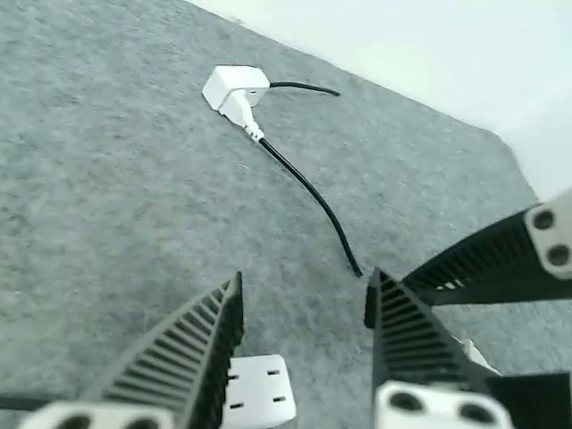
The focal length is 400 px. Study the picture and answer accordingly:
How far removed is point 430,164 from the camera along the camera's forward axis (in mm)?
469

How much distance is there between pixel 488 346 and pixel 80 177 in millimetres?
323

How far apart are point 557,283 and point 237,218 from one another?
7.24 inches

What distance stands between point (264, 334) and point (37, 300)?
0.111 meters

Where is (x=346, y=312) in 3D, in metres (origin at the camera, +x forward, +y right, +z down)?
(0.265, 0.041, 0.063)

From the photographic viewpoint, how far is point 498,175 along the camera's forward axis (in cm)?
56.6

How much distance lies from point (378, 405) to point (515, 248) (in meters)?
0.069

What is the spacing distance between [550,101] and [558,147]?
75mm

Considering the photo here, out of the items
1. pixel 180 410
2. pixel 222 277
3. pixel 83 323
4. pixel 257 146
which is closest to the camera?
pixel 180 410

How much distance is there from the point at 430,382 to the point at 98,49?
0.292 meters

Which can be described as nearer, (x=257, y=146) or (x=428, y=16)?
(x=257, y=146)

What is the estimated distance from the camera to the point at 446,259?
0.133 m

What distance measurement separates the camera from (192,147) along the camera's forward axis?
0.273 meters

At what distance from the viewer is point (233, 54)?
1.211ft

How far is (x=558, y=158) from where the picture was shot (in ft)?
2.016

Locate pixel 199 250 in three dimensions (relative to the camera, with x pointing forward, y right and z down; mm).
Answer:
(229, -48, 20)

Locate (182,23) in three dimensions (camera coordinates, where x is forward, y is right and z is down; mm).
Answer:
(352, -88, -168)

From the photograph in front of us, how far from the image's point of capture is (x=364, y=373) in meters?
0.245

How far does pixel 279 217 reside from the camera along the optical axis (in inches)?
11.05

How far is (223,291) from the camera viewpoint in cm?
11.2

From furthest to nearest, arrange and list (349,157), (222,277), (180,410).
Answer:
(349,157)
(222,277)
(180,410)

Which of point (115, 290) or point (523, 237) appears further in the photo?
point (115, 290)

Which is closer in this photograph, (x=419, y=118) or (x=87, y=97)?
(x=87, y=97)
